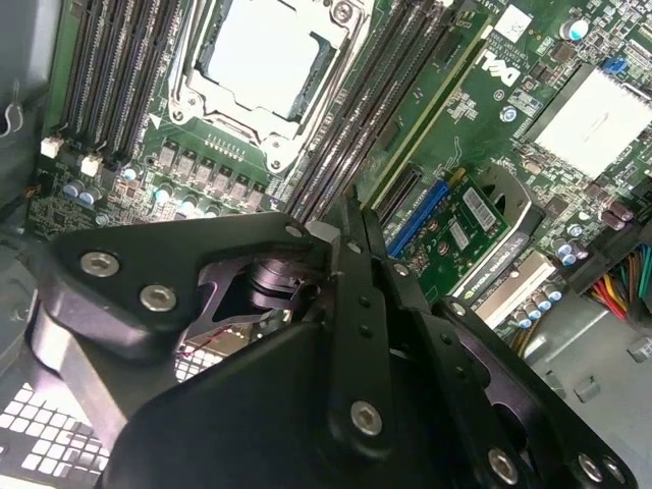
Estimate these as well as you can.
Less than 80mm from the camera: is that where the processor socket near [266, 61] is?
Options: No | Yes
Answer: No
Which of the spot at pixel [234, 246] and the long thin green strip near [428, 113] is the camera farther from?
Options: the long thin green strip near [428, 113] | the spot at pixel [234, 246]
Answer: the long thin green strip near [428, 113]
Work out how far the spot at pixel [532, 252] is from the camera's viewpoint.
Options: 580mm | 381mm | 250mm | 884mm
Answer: 250mm
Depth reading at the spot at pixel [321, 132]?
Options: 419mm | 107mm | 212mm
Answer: 212mm
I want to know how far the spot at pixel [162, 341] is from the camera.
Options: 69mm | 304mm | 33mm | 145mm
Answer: 69mm
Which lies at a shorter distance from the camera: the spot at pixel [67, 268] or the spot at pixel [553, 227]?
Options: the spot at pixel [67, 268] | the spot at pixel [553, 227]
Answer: the spot at pixel [67, 268]
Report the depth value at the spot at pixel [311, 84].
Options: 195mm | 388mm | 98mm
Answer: 195mm
